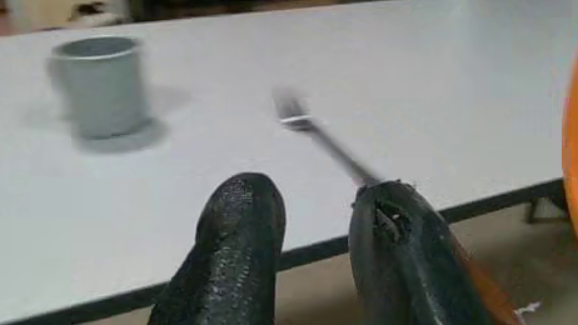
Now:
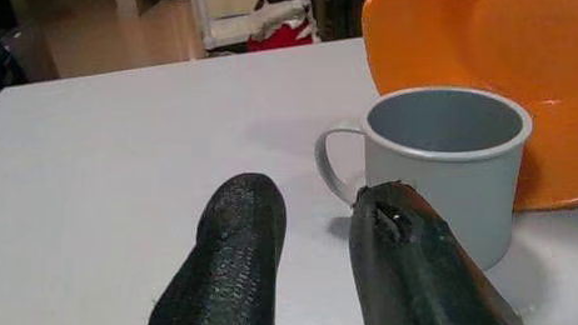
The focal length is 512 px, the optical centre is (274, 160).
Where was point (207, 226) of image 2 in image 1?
on the gripper
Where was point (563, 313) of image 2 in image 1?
[160, 147]
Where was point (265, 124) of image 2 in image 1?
[17, 75]
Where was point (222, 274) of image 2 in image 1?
on the gripper
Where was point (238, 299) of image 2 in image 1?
on the gripper
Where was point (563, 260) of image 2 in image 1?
[176, 128]
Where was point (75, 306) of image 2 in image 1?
out of view
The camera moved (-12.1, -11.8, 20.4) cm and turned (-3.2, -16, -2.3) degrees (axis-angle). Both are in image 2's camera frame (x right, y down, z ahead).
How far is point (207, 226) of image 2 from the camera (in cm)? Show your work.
In image 1: it moves with the camera, so can't triangulate
Depth by eye ~ 7.7 cm
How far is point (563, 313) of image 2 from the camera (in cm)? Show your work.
In image 1: (160, 147)
Lens distortion: small
With the camera's turn undone = (160, 147) rotated by (3.2, 16, 2.3) degrees = (306, 117)
Parallax in x = 306 - 563 = -257 px
Pixels from centre = 306 - 274 = 32 px
Depth = (focal length * move right - pixels from centre * move ahead) / parallax = (512 * (-12.1) - 32 * 20.4) / (-257) = (-6195.2 - 652.8) / (-257) = -6848 / (-257) = 26.6 cm
